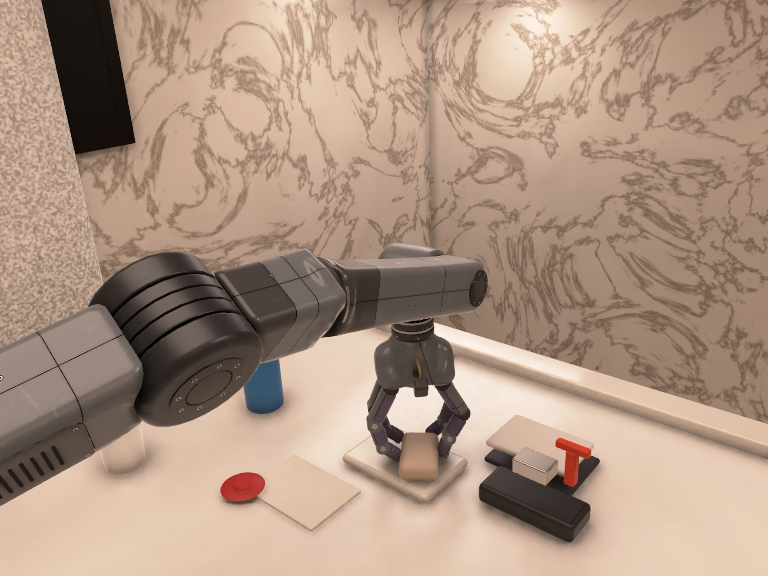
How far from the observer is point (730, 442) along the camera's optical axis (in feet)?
3.32

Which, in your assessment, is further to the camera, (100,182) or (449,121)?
(449,121)

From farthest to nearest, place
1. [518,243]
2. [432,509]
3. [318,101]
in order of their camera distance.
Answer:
[518,243]
[318,101]
[432,509]

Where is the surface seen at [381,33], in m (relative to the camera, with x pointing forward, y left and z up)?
(2.217, 0.008, 0.835)

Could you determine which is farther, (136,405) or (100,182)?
(100,182)

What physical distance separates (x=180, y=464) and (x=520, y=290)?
168.9 cm

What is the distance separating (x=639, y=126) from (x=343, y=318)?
66.89 inches

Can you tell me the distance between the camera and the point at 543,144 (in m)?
2.24

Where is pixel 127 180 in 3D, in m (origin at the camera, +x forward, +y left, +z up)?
(1.646, 0.625, 0.262)

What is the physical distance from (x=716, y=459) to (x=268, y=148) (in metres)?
1.43

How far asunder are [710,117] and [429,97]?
97.6 centimetres

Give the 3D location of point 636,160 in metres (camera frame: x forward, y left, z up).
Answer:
(2.061, -0.771, 0.389)

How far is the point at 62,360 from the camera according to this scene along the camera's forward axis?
46.0 cm

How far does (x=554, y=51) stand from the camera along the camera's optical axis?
211.8cm

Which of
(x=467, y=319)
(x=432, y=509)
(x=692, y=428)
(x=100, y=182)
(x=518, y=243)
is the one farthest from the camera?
(x=467, y=319)

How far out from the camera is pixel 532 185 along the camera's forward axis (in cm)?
232.0

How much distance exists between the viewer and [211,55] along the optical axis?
174.9 cm

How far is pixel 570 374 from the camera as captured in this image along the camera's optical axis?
1.18 m

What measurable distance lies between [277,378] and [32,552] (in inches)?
16.93

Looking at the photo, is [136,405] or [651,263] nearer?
[136,405]

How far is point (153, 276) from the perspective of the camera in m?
0.50

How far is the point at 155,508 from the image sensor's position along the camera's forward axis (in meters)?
0.95

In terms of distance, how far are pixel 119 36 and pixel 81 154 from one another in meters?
0.29
